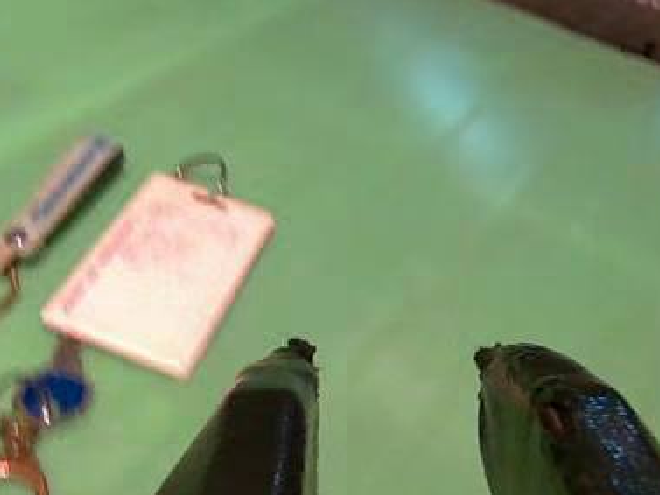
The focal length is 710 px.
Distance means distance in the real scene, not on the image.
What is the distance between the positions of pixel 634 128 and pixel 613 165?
0.051m

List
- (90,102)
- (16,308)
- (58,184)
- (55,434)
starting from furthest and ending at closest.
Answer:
(90,102) → (58,184) → (16,308) → (55,434)

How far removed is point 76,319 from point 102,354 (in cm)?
1.5

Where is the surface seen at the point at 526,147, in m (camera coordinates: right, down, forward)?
(0.099, -0.050, 0.356)

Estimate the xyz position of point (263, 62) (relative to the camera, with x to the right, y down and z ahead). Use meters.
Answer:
(-0.035, -0.097, 0.379)

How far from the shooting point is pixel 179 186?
11.09 inches

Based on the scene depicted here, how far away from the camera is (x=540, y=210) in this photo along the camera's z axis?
0.315 meters

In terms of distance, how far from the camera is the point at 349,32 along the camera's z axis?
0.425m

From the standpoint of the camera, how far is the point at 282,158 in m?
0.313

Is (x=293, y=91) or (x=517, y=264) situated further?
(x=293, y=91)

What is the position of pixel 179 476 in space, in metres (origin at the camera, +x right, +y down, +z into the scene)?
(-0.015, 0.023, 0.071)

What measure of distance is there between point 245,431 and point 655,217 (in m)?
0.303

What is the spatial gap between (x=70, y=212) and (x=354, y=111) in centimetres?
15.1

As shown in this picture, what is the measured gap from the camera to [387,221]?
0.959ft

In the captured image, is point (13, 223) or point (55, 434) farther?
point (13, 223)

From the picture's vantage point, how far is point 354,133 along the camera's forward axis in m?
0.339

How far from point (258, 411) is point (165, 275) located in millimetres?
178

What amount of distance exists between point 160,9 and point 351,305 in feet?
0.782

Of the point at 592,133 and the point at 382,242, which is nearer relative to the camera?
the point at 382,242

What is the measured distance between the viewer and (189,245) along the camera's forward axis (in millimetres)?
259

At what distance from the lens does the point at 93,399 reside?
0.679 feet

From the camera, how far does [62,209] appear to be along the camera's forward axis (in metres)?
0.257

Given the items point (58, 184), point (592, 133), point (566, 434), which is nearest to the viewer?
point (566, 434)
